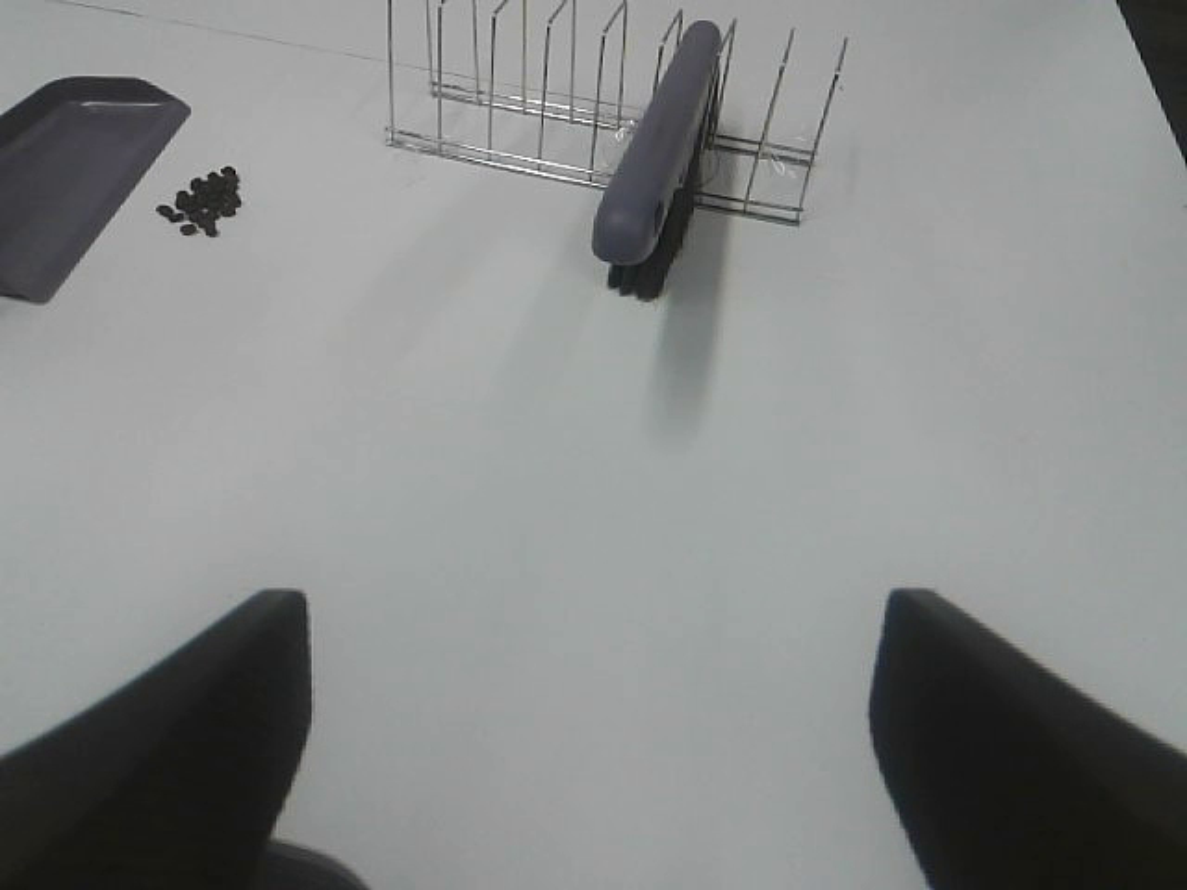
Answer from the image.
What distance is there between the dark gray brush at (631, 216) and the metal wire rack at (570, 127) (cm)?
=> 33.2 cm.
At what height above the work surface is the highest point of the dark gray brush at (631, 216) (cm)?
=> 13.4 cm.
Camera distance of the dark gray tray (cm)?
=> 61.9 cm.
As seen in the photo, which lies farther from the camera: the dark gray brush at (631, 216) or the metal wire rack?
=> The metal wire rack.
